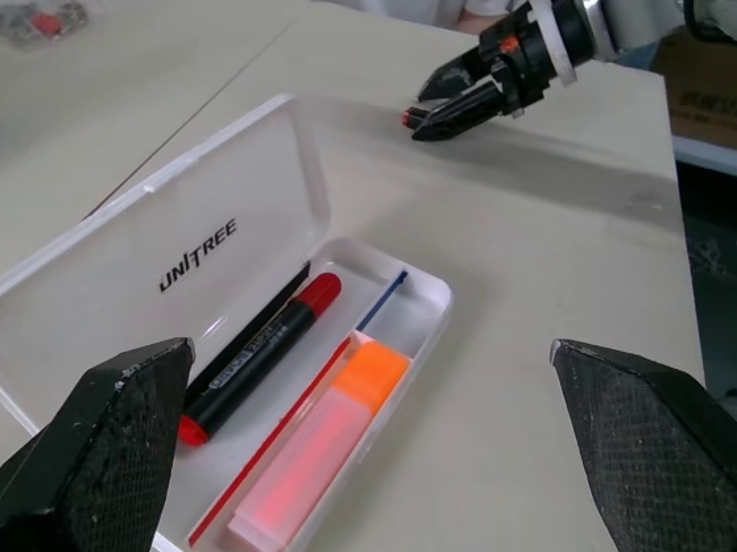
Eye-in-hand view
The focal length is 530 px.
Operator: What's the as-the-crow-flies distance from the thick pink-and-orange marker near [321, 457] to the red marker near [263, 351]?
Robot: ~6 centimeters.
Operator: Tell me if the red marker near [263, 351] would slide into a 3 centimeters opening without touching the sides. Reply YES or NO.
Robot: YES.
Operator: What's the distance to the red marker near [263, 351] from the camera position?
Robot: ~26 centimeters.
